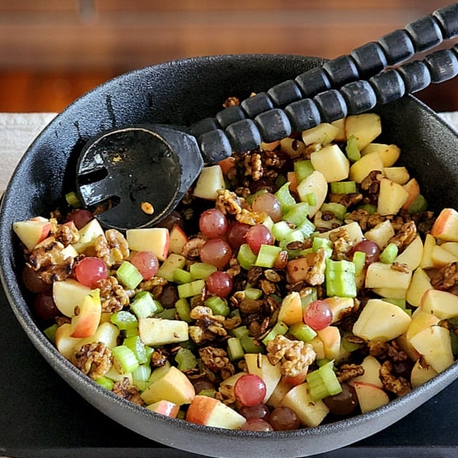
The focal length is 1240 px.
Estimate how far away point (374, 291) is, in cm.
69.5
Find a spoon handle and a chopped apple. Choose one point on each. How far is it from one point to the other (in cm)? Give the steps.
Spoon handle: pixel (340, 101), depth ≈ 70.0 cm
Chopped apple: pixel (381, 321), depth ≈ 66.4 cm
Difference across the image ≈ 12.3 cm
Depth difference = 70.0 - 66.4 = 3.6 cm
Straight-line distance = √(difference across the image² + depth difference²) = √(12.3² + 3.6²) = 12.8 cm
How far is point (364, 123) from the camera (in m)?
0.745
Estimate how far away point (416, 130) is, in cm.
73.5
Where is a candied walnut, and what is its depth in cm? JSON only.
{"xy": [290, 354], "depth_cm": 64.0}
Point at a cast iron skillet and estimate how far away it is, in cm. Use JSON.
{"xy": [192, 105], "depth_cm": 76.5}
